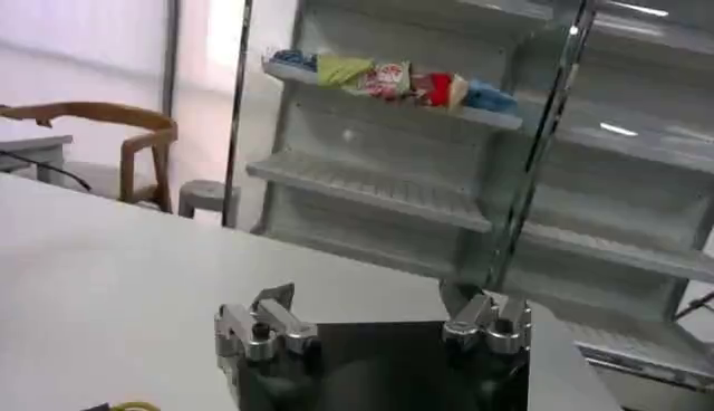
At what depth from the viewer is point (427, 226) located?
1666mm

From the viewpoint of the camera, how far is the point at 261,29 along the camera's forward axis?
1197 millimetres

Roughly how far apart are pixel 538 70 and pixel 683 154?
0.554 m

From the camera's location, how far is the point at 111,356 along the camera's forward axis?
1.106 ft

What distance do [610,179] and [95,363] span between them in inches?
64.41

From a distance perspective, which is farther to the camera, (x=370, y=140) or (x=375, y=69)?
(x=370, y=140)

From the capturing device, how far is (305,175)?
54.52 inches

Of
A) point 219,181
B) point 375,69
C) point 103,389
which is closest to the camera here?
point 103,389

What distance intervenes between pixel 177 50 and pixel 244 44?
981mm

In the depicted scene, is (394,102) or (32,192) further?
(394,102)

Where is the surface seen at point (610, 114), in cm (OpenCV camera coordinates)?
(83.4, -32.7, 122.3)

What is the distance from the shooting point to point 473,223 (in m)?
1.308

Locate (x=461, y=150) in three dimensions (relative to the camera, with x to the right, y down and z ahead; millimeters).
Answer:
(428, -267, 1582)

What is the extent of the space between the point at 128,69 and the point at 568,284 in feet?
7.736

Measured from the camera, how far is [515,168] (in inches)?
48.42

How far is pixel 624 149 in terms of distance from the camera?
1183 mm

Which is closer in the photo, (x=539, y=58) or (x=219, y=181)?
(x=539, y=58)

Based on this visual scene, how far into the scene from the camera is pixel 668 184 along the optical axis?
141.9cm

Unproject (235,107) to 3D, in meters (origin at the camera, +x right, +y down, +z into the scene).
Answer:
(-0.401, -0.335, 1.178)

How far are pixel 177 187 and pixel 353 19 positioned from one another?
4.260 ft

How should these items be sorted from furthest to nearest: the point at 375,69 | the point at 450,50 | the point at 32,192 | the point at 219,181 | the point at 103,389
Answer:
the point at 219,181 → the point at 450,50 → the point at 375,69 → the point at 32,192 → the point at 103,389

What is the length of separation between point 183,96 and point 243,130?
91.1 centimetres

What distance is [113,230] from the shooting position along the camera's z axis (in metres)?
0.563
